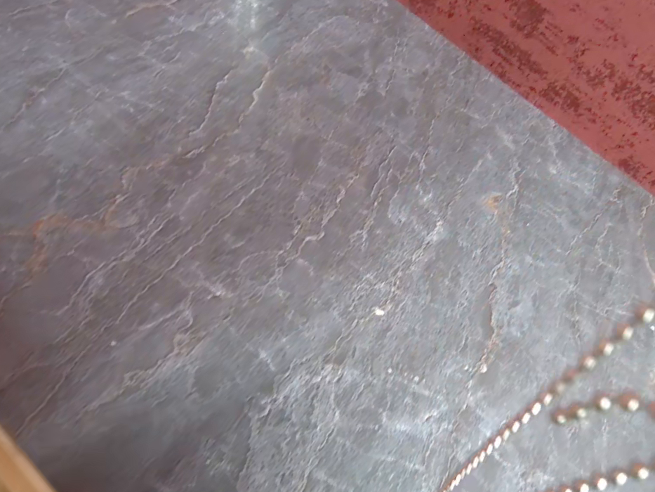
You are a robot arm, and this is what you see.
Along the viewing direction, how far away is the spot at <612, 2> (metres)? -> 0.387
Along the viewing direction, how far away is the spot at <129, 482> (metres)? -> 0.190
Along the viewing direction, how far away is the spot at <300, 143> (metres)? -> 0.318
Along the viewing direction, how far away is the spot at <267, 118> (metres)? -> 0.325
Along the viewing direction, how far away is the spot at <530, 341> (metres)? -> 0.262
